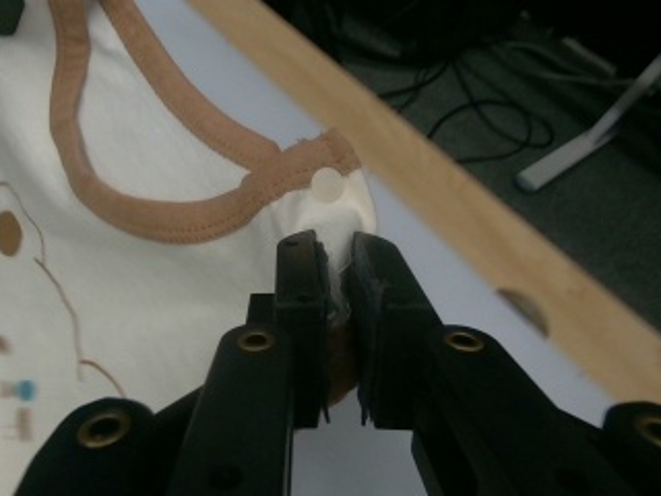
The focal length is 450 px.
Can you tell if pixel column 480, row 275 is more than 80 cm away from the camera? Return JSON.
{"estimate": false}

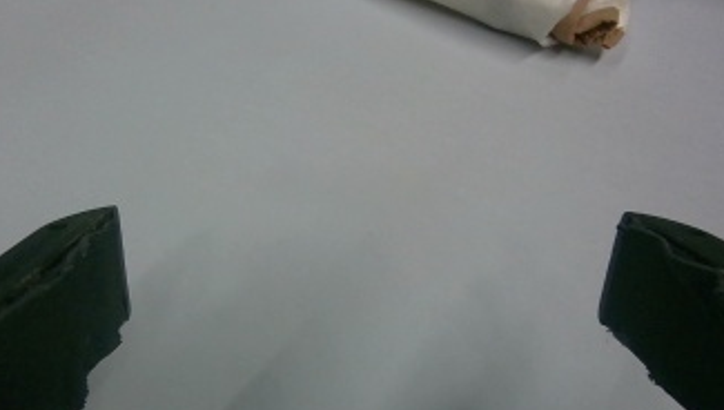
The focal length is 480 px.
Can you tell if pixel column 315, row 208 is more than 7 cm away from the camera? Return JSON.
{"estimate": true}

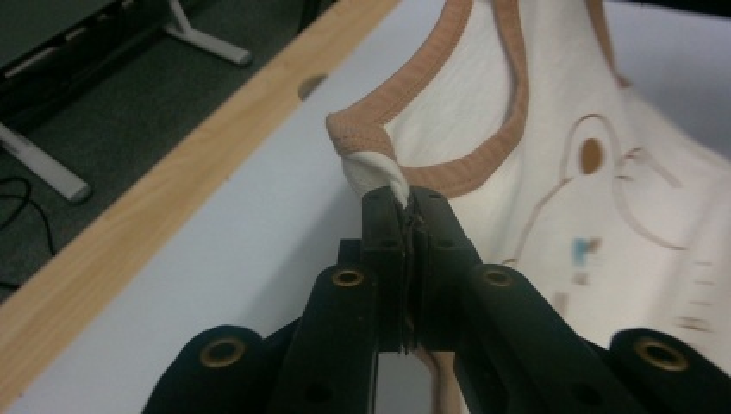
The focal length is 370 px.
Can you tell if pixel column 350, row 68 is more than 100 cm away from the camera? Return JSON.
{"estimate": false}

